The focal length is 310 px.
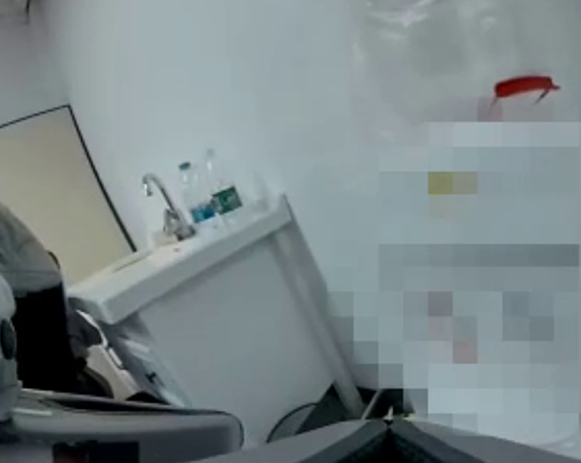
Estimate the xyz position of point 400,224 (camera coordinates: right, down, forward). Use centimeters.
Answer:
(12.2, -0.9, 33.9)

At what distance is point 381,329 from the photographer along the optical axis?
0.77 meters

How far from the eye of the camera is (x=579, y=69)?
11.33 inches

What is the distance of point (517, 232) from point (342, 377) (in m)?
0.83

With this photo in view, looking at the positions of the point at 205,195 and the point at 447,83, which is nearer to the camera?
the point at 447,83

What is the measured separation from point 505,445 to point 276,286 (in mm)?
774

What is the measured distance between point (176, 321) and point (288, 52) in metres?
0.59

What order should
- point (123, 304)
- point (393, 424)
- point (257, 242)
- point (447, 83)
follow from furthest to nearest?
1. point (257, 242)
2. point (123, 304)
3. point (447, 83)
4. point (393, 424)

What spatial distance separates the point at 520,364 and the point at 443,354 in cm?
11.2

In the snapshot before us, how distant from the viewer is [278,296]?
32.72 inches

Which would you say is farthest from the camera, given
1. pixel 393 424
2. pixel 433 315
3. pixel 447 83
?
pixel 433 315

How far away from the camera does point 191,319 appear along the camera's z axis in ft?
2.16

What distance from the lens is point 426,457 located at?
70 millimetres

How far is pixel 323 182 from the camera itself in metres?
0.71

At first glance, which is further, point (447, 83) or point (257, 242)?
point (257, 242)

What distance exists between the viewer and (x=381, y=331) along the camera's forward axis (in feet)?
2.54

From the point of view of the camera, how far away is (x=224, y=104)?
0.82 metres

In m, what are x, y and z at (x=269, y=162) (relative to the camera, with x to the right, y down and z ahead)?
(-0.054, -0.171, 0.795)

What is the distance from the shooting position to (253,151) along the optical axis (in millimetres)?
819

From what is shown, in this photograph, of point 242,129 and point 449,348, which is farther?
point 242,129

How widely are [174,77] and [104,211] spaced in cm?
102.0

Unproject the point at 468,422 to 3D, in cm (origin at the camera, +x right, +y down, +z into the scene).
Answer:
(25.9, 30.1, 37.7)

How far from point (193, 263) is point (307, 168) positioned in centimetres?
31.9
